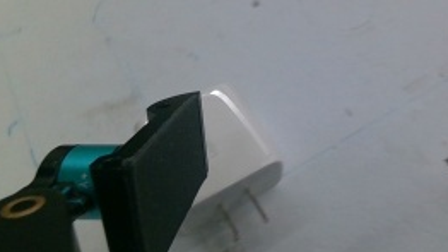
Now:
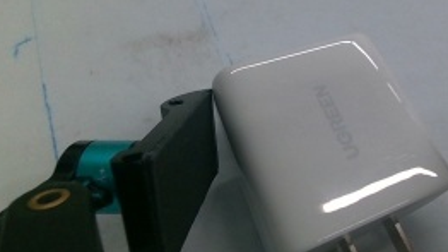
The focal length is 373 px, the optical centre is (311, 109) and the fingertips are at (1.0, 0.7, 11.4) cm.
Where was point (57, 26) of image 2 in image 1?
[34, 110]
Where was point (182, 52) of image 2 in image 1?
[120, 113]
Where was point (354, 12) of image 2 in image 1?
[238, 64]
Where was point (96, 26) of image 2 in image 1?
[61, 105]
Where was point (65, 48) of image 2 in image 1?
[42, 124]
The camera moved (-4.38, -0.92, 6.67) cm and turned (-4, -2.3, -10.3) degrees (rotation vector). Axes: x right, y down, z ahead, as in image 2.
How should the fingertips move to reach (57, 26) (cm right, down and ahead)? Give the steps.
In image 1: (34, 110)
Lens distortion: small
With the camera's turn undone = (34, 110) rotated by (4, 2.3, 10.3) degrees = (61, 37)
Disparity in y = 37 - 26 = 11 px
Pixels from centre = 37 - 109 = -72 px
Depth = (focal length · move down - pixels from centre · move ahead) / disparity = (373 · (-0.92) - (-72) · 6.67) / 11 = (-343.16 - (-480.24)) / 11 = 137.08 / 11 = 12.5 cm
Right of the camera = (x - centre x) · depth / focal length = (57 - 311) · 12.5 / 373 = -8.5 cm
Down from the camera = (y - centre y) · depth / focal length = (26 - 109) · 12.5 / 373 = -2.8 cm
Offset = (right, down, depth) - fingertips = (-8.5, -2.8, 12.5) - (1.0, 0.7, 11.4) = (-9.5, -3.5, 1.1) cm
Would closing now pinch that exact spot? no
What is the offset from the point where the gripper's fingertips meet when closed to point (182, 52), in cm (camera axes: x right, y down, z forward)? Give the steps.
In image 1: (120, 113)
Lens distortion: small
With the camera's turn undone = (120, 113) rotated by (4, 2.3, 10.3) degrees = (142, 55)
Disparity in x = 142 - 182 = -40 px
Pixels from centre = 142 - 311 = -169 px
Depth = (focal length · move right - pixels from centre · move ahead) / disparity = (373 · (-4.38) - (-169) · 6.67) / (-40) = (-1633.74 - (-1127.23)) / (-40) = -506.51 / (-40) = 12.7 cm
Right of the camera = (x - centre x) · depth / focal length = (182 - 311) · 12.7 / 373 = -4.4 cm
Down from the camera = (y - centre y) · depth / focal length = (52 - 109) · 12.7 / 373 = -1.9 cm
Offset = (right, down, depth) - fingertips = (-4.4, -1.9, 12.7) - (1.0, 0.7, 11.4) = (-5.4, -2.6, 1.3) cm
Would closing now pinch that exact spot? no
